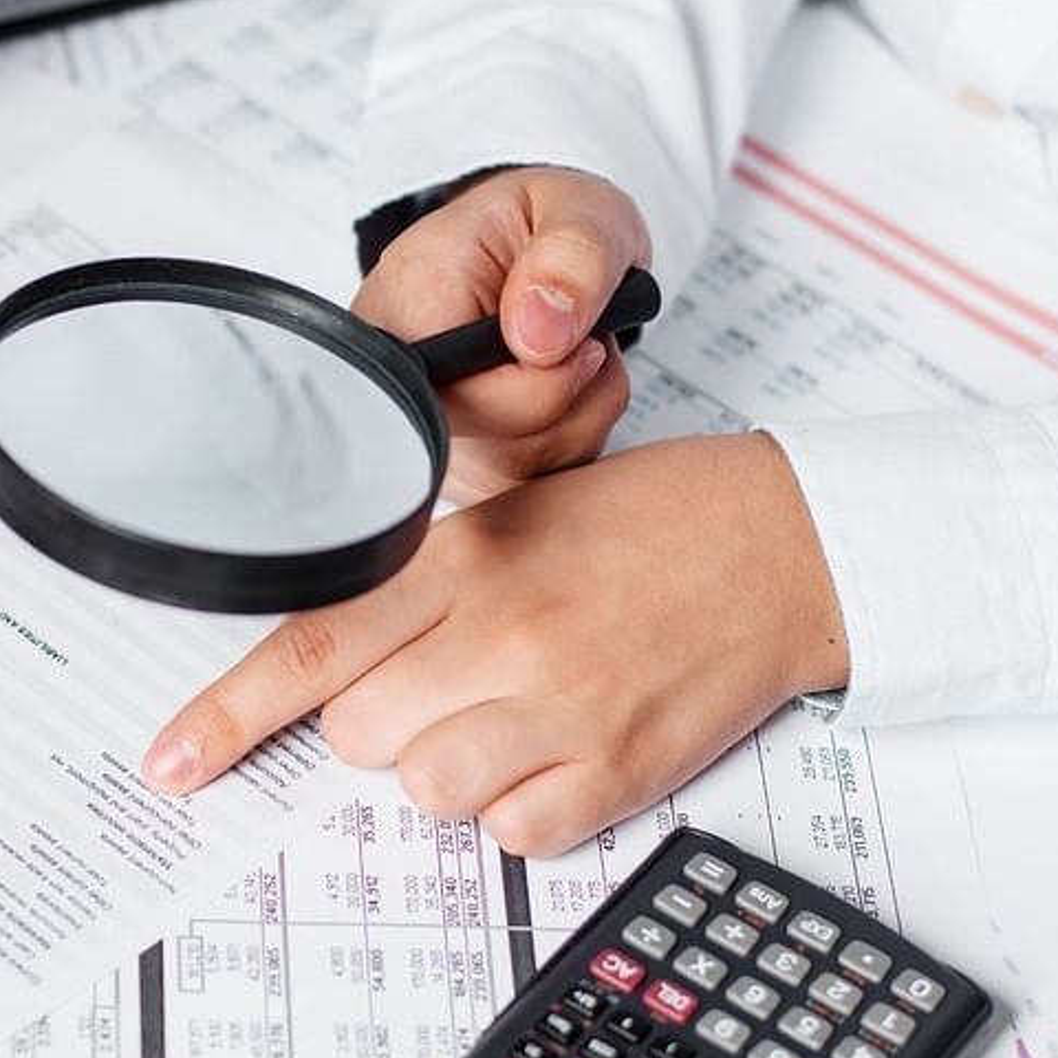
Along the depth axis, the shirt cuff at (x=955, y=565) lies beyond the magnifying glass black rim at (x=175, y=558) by 14.2 cm.
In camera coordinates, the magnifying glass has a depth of 72.7 cm.
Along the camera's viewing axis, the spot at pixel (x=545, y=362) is 79.9 cm out.
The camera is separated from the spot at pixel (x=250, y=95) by 99.2 cm.
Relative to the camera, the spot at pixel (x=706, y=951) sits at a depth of 74.8 cm.
